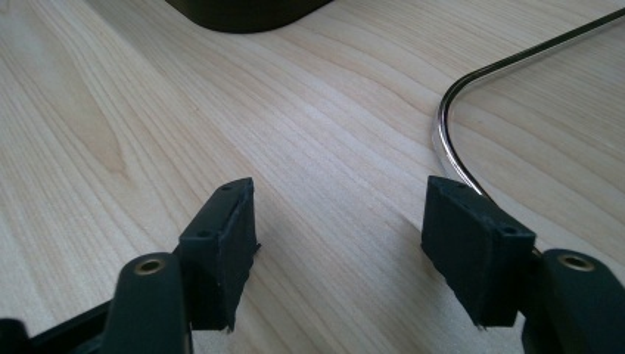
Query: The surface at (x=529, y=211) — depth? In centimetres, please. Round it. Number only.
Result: 11
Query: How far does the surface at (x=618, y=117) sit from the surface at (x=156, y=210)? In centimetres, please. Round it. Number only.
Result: 19
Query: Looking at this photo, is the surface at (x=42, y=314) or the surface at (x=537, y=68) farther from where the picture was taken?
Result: surface at (x=537, y=68)
